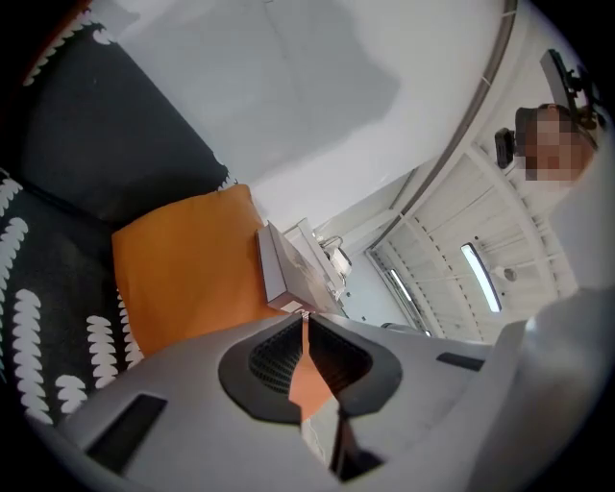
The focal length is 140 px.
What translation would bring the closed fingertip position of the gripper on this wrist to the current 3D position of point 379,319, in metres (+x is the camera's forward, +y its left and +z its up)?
(3.967, -2.271, -2.401)

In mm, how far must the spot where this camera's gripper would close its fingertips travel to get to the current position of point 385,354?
63

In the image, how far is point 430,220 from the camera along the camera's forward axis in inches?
90.59

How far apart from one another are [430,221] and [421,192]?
0.685m

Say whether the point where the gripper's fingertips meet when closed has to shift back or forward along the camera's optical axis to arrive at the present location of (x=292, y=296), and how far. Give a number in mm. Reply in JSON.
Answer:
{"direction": "forward", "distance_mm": 41}

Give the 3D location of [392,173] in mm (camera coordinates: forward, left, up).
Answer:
(1070, -723, 601)

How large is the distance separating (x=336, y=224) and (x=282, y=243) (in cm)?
185.5

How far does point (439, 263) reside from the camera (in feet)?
7.806

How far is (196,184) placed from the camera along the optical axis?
0.976 feet

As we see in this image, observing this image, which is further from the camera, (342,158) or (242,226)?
(342,158)

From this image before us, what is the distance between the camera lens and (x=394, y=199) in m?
2.520

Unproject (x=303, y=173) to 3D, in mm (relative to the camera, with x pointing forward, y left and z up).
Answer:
(621, 23, 319)

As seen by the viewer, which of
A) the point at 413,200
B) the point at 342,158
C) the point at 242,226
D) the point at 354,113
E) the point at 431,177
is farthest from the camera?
the point at 413,200

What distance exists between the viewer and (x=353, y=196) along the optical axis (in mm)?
1067

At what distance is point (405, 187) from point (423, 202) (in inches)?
15.66

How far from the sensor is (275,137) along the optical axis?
0.413 meters

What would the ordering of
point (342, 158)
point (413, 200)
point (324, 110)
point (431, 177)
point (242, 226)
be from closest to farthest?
point (242, 226), point (324, 110), point (342, 158), point (431, 177), point (413, 200)

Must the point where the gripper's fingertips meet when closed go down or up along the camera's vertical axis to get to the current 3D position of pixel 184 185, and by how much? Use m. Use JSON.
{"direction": "up", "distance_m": 0.193}

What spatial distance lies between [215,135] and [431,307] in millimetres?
5524

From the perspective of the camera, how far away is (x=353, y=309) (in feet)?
13.918

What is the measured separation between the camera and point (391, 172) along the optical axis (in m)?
1.044

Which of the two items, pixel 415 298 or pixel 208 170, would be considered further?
pixel 415 298

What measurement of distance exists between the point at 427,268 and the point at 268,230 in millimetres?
4162

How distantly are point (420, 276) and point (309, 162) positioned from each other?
14.569 ft

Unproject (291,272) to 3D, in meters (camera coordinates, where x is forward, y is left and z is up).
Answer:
(0.189, 0.022, -0.039)

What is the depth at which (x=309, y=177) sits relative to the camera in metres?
0.663

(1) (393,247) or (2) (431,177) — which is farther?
(1) (393,247)
